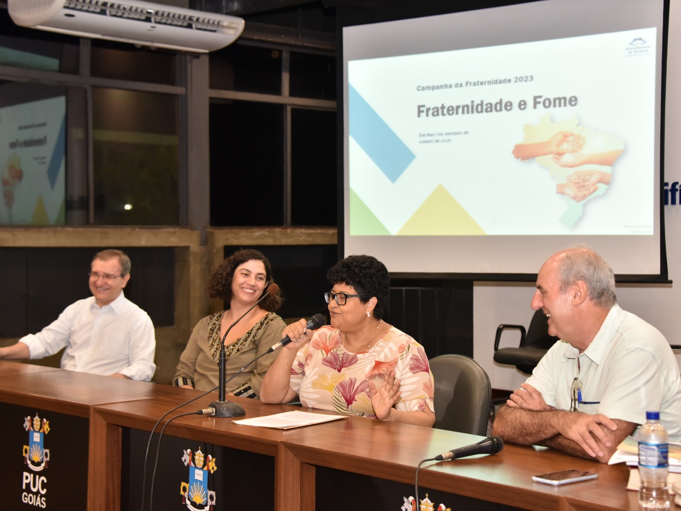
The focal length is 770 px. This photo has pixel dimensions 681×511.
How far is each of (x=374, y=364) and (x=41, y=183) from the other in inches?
157

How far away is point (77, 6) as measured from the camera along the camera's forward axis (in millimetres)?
4390

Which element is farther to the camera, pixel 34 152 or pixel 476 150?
pixel 34 152

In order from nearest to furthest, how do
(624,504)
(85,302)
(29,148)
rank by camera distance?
1. (624,504)
2. (85,302)
3. (29,148)

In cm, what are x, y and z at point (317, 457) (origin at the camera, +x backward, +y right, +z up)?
(-205, -6, -54)

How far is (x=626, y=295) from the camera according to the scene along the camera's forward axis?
540 cm

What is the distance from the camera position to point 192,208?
6.49 meters

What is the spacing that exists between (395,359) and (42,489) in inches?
55.1

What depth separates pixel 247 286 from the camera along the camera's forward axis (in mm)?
3619

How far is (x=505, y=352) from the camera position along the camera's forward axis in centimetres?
505

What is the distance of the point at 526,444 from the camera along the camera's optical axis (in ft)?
7.10

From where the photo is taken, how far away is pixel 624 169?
14.8 feet

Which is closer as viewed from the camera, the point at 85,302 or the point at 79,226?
the point at 85,302

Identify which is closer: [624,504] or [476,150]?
[624,504]

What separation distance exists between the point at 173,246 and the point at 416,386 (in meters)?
4.09

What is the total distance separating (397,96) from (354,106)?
1.15ft

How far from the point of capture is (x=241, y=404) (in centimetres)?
280

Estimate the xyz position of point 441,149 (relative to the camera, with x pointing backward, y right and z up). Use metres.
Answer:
(-5.02, 0.66, 0.70)

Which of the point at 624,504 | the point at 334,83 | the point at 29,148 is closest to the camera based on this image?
the point at 624,504

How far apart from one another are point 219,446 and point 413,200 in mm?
3053

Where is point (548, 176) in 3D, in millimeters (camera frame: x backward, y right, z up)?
(-4701, 1277, 485)

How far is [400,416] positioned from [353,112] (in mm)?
3230

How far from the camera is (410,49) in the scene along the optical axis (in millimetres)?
5145
